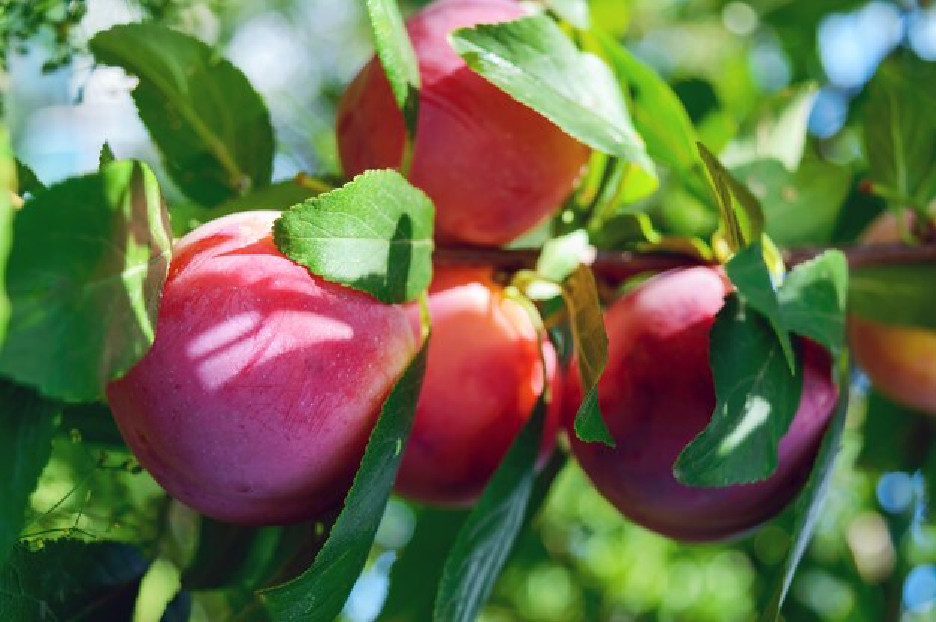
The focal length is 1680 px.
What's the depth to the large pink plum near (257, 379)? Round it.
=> Its depth is about 0.25 m.
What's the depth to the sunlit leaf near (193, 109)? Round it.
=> Its depth is about 0.31 m.
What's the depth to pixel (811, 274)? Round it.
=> Its depth is about 0.29 m.
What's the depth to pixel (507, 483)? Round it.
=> Its depth is about 0.29 m.
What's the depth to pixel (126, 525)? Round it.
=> Its depth is about 0.30 m.
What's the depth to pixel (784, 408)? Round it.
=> Its depth is about 0.28 m.
